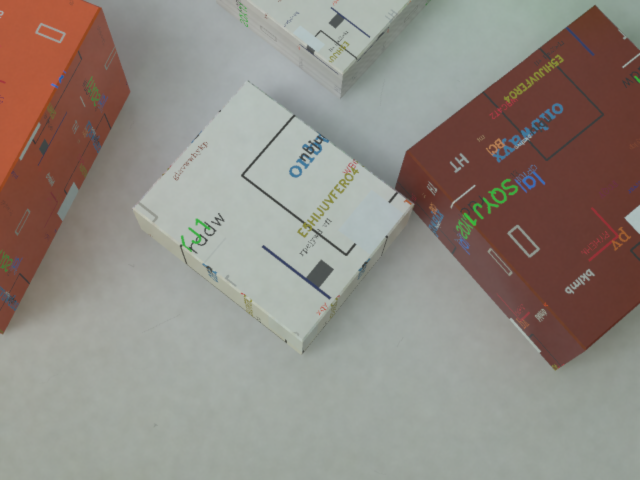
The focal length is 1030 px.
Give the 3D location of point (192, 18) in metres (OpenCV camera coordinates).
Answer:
(-0.058, -0.101, 0.470)

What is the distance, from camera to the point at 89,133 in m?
0.428

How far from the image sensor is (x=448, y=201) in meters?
0.402

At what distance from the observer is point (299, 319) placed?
1.316ft

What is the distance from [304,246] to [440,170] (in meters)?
0.062

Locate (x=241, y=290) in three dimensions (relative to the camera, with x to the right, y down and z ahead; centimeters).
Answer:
(-3.1, 2.0, 40.4)

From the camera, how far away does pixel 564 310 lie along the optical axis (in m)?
0.388

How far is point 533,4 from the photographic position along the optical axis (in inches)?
18.79

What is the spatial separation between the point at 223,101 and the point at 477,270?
0.444 feet

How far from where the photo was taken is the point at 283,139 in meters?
0.422

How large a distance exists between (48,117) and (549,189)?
193 mm

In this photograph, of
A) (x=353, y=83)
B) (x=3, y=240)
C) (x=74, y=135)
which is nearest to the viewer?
(x=3, y=240)

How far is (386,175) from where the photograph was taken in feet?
1.479

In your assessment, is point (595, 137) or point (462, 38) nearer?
point (595, 137)

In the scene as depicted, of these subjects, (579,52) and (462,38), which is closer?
(579,52)

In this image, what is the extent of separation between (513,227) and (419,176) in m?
0.043

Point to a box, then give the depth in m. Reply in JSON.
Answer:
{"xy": [273, 215], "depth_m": 0.413}

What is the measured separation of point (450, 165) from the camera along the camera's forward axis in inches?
15.87
